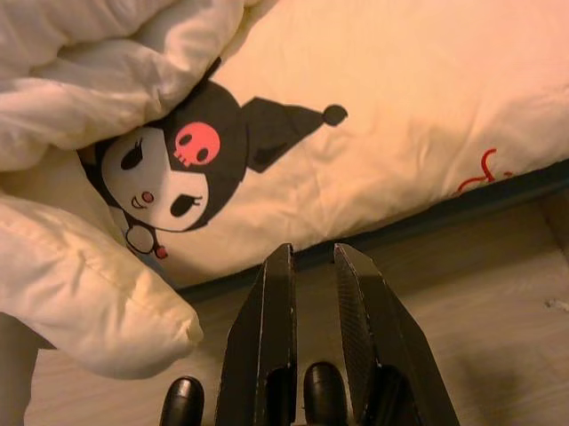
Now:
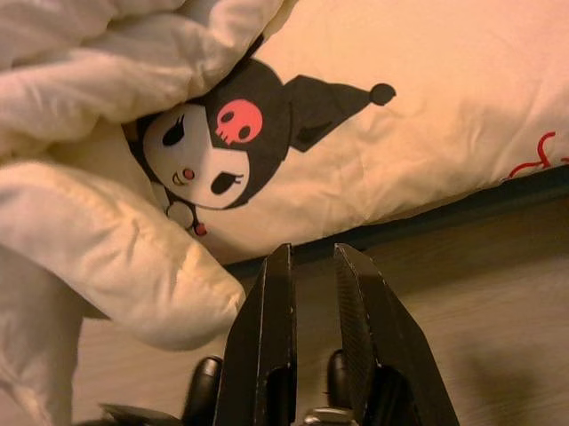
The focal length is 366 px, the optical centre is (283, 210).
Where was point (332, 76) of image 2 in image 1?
[286, 98]
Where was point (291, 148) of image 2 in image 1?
[248, 169]
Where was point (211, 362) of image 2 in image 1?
[185, 382]
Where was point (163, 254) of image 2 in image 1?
[110, 284]
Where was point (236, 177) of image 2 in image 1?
[195, 199]
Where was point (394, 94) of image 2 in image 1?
[346, 115]
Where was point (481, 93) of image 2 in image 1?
[427, 113]
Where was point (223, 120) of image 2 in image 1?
[181, 142]
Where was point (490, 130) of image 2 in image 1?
[437, 147]
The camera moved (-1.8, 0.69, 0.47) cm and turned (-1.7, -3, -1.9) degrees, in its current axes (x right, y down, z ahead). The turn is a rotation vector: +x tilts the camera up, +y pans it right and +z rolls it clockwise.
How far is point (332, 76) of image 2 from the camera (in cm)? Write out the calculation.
Same point in image 1: (286, 98)
Lens distortion: small
With the camera's turn undone = (286, 98) rotated by (1.7, 3, 1.9) degrees = (309, 86)
Shift in x = 309 - 332 = -23 px
Pixels from centre = 309 - 283 = 26 px
Depth = (focal length * move right - pixels from centre * move ahead) / shift = (366 * (-1.8) - 26 * 0.47) / (-23) = (-658.8 - 12.22) / (-23) = -671.02 / (-23) = 29.2 cm
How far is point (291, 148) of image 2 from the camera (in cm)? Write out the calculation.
Same point in image 1: (248, 169)
Lens distortion: small
With the camera's turn undone = (248, 169) rotated by (1.7, 3, 1.9) degrees = (269, 157)
Shift in x = 269 - 291 = -22 px
Pixels from centre = 269 - 283 = -14 px
Depth = (focal length * move right - pixels from centre * move ahead) / shift = (366 * (-1.8) - (-14) * 0.47) / (-22) = (-658.8 - (-6.58)) / (-22) = -652.22 / (-22) = 29.6 cm
